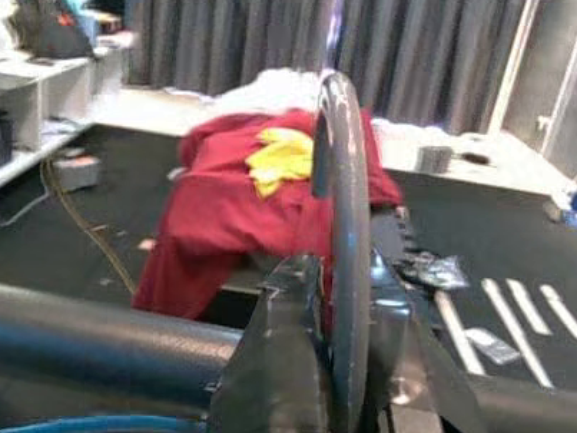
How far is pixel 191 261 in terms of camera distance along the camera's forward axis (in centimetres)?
117.1

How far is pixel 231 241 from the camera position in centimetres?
115.3

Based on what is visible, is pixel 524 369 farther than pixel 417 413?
Yes

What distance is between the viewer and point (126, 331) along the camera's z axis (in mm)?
128

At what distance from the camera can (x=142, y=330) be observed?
129 millimetres

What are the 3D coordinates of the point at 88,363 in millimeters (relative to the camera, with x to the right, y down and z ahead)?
(-44, 32, 126)

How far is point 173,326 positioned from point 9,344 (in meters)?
0.036

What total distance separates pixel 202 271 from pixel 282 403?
112.1 centimetres

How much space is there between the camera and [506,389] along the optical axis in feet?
0.416

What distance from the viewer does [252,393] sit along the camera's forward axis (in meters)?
0.071

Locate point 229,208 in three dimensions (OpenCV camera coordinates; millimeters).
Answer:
(-123, -17, 1205)

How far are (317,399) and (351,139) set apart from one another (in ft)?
0.109

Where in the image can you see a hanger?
(342, 210)

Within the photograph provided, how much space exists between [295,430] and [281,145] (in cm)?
128.1

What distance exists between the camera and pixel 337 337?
0.074 metres

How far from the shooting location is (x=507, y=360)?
1.475 metres
